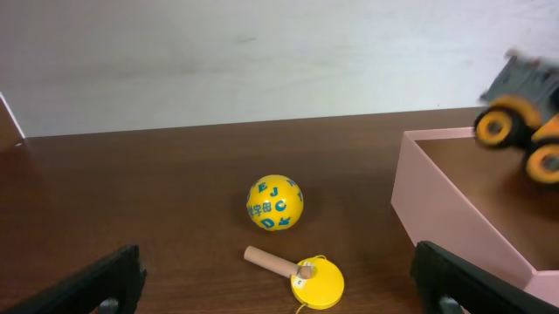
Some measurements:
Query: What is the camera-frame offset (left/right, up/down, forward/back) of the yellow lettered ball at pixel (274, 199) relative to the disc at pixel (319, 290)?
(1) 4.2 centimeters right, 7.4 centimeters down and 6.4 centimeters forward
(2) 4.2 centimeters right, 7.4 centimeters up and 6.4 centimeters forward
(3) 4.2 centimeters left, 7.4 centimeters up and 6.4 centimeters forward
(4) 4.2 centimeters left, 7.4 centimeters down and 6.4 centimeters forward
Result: (3)
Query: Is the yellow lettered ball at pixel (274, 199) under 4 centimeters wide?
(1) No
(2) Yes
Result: (1)
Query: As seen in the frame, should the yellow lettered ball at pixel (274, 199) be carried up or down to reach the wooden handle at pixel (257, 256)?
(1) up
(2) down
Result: (2)
